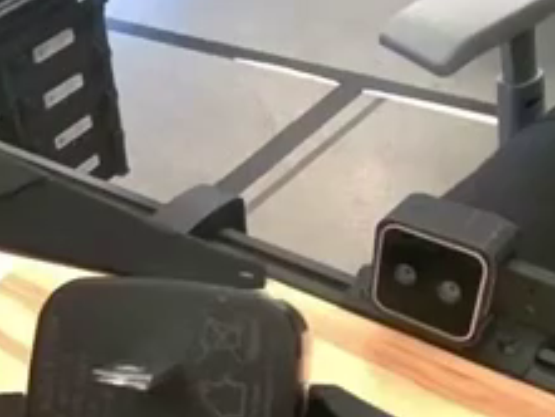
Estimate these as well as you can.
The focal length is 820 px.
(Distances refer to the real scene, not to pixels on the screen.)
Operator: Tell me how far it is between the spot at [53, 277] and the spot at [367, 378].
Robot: 16.2 cm
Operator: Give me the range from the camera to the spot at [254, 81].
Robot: 231.3 cm
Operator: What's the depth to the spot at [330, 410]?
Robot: 9.8 cm
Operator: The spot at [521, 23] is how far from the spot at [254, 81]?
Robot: 148.5 cm
